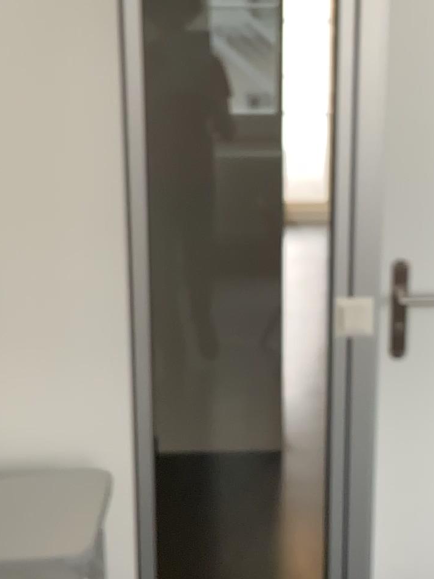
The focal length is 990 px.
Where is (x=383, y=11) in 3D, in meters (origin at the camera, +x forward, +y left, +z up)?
(1.97, -0.34, 0.56)

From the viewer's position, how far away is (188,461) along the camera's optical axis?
382cm

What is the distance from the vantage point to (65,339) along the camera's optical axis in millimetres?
2135

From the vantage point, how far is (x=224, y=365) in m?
3.84

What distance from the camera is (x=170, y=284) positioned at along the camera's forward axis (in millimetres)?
3790

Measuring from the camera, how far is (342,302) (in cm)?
213

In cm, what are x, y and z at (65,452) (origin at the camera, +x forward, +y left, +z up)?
(219, 33, -36)

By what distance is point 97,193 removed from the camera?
81.2 inches

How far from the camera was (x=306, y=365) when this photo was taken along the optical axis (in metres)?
4.20

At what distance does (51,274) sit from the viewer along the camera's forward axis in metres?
2.10

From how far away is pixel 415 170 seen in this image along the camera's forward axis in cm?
209

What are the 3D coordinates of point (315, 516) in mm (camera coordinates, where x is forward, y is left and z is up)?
(3337, -333, -766)

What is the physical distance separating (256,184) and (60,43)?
1.74 meters
